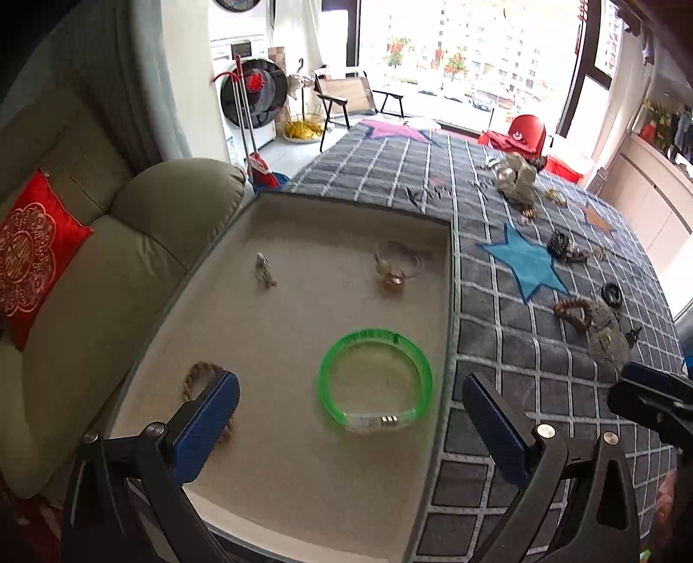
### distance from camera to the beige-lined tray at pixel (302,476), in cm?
approx. 14.2 cm

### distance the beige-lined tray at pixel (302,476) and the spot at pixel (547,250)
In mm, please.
approx. 373 mm

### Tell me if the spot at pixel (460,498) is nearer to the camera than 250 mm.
yes

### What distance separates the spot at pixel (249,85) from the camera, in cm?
approx. 115.3 cm

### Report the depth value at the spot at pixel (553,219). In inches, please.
approx. 13.1 in

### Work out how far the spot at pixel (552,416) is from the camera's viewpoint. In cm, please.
approx. 16.1 cm

